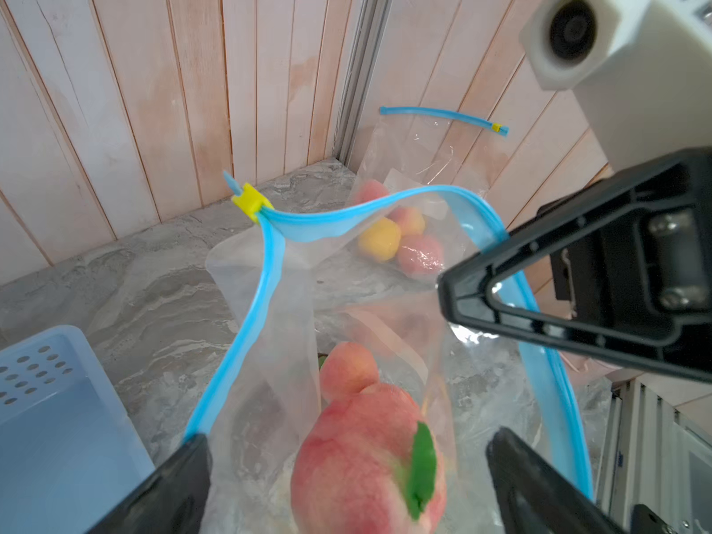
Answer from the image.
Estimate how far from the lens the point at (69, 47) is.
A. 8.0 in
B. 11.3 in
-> B.
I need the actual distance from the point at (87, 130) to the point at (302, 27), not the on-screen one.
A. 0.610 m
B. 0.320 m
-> B.
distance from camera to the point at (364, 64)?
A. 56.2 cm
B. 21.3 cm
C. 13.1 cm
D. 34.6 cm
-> A.
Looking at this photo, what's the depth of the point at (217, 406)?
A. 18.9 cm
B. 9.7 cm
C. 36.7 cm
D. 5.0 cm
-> B.
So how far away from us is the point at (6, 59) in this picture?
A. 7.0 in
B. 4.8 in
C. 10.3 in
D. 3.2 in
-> C.
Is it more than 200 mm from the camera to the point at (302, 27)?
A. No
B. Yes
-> B.
